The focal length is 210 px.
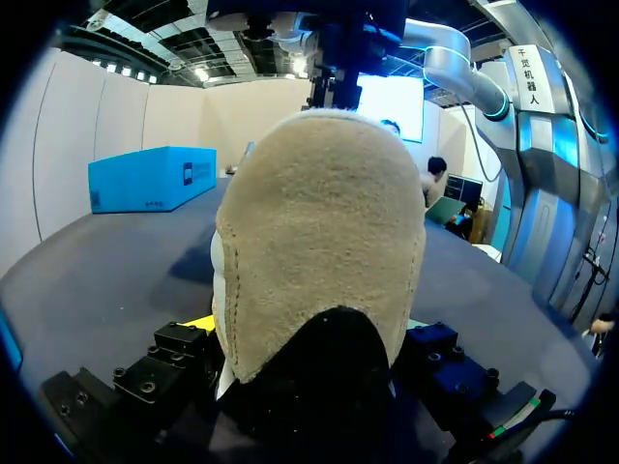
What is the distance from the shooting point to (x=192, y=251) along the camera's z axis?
222 mm

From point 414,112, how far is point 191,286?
2010 millimetres

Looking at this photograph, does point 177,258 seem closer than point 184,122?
Yes

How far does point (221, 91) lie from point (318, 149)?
2.928 metres

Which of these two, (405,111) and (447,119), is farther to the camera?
(447,119)

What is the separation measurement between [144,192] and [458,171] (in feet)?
10.892

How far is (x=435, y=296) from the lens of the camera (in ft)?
0.578

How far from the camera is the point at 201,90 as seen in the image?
1.954m

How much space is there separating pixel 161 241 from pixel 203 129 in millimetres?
2679

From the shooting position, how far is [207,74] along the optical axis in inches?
120.89

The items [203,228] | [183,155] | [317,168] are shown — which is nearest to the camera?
[317,168]

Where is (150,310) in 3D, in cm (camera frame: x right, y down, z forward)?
(-12.6, 6.0, 12.0)

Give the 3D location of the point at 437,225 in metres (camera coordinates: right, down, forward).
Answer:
(0.333, -0.028, 0.447)

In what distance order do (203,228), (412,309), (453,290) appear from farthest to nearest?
(203,228) → (453,290) → (412,309)

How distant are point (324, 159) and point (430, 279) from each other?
22.1cm

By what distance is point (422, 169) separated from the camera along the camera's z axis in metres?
2.084

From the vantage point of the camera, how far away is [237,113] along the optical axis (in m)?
2.101

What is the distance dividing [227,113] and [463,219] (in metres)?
3.129

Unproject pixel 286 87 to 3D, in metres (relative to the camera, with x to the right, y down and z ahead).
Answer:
(-0.247, -1.772, 1.952)

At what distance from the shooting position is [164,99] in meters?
1.607

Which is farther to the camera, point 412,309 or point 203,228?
point 203,228

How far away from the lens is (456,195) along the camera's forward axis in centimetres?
203.7

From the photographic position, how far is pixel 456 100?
7.536 ft
